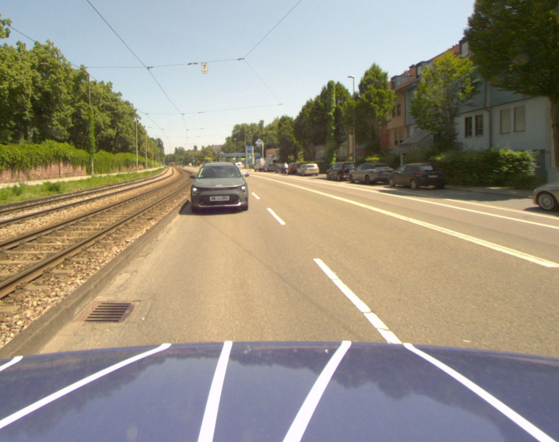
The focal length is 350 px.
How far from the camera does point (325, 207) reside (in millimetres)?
12766

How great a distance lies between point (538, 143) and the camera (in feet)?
72.6

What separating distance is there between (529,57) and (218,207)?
1540 centimetres

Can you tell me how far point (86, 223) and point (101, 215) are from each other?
1.31m

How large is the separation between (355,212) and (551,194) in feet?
20.7

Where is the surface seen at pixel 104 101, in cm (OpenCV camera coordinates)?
(-3056, -2055, 5475)

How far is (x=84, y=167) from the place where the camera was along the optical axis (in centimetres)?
3724

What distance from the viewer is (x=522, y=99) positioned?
2242 cm

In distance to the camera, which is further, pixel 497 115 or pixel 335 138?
pixel 335 138

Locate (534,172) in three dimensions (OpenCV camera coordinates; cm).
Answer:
(1454, -307, 2265)

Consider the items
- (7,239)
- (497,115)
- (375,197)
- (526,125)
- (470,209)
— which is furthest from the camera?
(497,115)

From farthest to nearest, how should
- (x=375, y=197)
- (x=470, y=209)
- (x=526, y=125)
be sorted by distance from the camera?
1. (x=526, y=125)
2. (x=375, y=197)
3. (x=470, y=209)

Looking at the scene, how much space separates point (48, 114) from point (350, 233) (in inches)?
1558

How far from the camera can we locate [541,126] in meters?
21.7

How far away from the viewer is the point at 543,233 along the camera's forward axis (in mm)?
9334

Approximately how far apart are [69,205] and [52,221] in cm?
450

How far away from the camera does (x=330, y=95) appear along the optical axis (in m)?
43.6

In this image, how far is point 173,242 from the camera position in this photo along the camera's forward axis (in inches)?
295

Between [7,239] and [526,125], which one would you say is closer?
[7,239]

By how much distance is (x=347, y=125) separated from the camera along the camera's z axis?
36.7 m

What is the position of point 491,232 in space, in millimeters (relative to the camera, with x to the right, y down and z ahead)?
(4741, 158, 8978)

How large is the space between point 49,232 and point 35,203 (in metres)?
7.39
